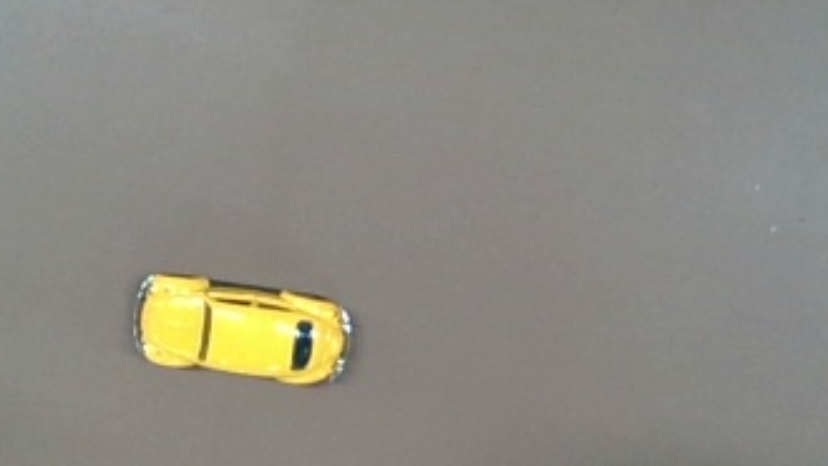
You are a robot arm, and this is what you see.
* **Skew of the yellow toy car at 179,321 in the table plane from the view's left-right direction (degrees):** 6
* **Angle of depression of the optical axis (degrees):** 86
